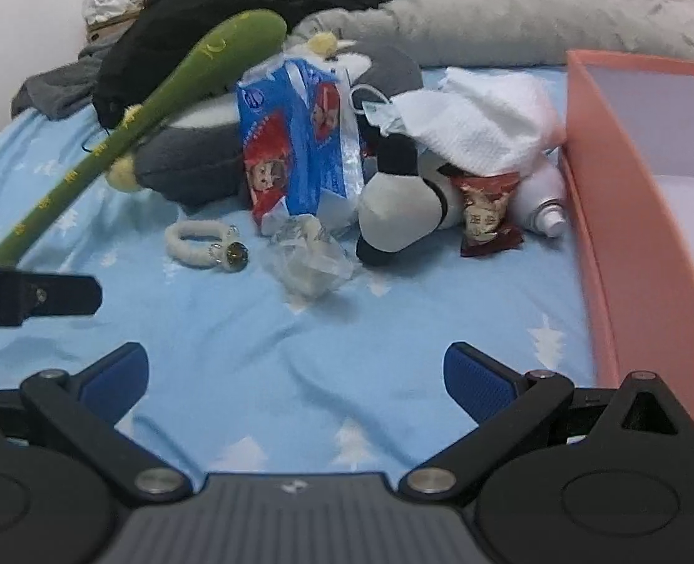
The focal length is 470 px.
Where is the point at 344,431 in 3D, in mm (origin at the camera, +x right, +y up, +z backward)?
(0, -80, -239)

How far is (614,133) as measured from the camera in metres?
0.224

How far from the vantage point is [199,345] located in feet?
0.970

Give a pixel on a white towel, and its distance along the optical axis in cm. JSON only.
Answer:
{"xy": [484, 118], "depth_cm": 33.8}

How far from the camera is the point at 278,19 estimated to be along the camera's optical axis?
380 millimetres

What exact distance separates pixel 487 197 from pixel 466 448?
0.897 feet

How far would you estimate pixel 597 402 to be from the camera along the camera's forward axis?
3.33 inches

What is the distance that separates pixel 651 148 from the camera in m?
0.353

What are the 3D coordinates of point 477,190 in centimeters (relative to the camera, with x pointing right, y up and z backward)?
(9.4, 6.3, -31.9)

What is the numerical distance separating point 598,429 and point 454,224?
28.7 cm

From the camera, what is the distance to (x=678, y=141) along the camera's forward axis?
0.339m

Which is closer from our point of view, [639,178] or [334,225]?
[639,178]

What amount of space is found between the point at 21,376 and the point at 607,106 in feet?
1.443

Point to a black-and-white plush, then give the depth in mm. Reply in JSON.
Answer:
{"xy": [396, 212], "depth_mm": 305}

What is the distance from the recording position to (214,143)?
0.375 metres

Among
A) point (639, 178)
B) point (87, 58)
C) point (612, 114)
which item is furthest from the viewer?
point (87, 58)

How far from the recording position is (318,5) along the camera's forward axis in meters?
0.586

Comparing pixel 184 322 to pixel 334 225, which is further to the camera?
pixel 334 225

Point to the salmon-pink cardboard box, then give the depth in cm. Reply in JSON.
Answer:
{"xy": [621, 225], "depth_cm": 21.7}

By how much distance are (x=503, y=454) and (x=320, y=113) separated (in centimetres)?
31.7
